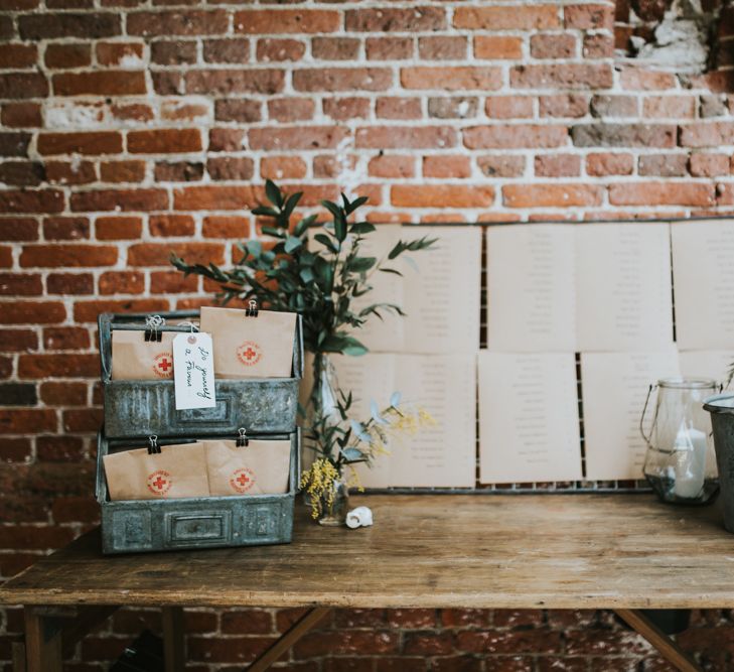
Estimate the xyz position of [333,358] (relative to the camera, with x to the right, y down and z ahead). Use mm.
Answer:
(-100, 66, 1844)

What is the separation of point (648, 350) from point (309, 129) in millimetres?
1211

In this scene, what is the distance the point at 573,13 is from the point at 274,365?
4.54 ft

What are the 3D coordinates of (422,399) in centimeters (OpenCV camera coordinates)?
(16, 19, 183)

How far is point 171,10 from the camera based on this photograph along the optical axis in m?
1.85

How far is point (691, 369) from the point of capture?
1813 mm

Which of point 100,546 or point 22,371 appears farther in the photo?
point 22,371

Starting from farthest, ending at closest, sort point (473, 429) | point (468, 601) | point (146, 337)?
1. point (473, 429)
2. point (146, 337)
3. point (468, 601)

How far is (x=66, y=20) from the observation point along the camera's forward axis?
1867 millimetres

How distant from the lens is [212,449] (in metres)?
1.35

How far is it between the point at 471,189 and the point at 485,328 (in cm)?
43

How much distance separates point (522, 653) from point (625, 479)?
63cm

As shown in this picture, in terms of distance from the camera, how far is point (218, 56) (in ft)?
6.10

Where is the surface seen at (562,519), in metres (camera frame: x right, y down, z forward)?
(0.49, 0.46, 1.54)

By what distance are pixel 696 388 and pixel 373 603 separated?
40.6 inches

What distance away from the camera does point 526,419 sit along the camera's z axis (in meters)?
1.82

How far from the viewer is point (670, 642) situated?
135cm

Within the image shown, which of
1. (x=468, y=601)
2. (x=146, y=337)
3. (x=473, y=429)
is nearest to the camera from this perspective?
(x=468, y=601)

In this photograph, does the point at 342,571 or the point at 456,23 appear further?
the point at 456,23

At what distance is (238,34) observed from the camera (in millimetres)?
1853

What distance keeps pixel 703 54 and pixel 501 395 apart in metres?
1.24

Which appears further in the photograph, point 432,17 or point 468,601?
point 432,17

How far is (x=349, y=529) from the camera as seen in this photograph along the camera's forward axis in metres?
1.48
